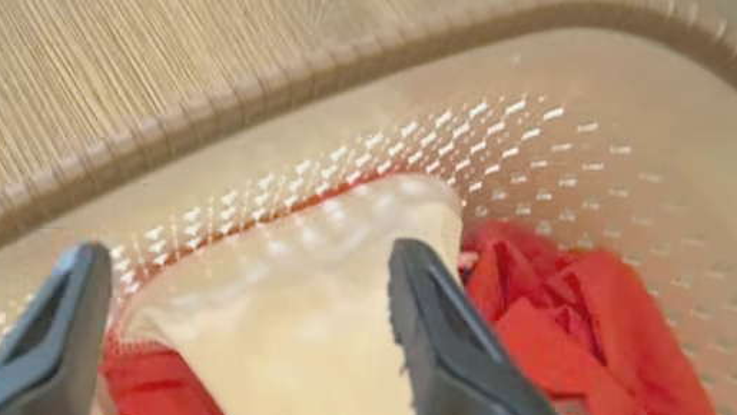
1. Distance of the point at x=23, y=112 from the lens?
0.304 meters
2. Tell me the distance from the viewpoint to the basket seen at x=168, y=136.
0.160 meters
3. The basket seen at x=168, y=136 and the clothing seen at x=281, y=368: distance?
0.095 meters
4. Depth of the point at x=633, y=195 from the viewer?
0.247 meters
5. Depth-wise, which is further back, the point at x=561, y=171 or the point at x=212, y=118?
the point at x=561, y=171
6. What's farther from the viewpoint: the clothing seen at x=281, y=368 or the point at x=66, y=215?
the clothing seen at x=281, y=368
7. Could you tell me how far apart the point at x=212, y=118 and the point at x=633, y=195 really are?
0.151 meters
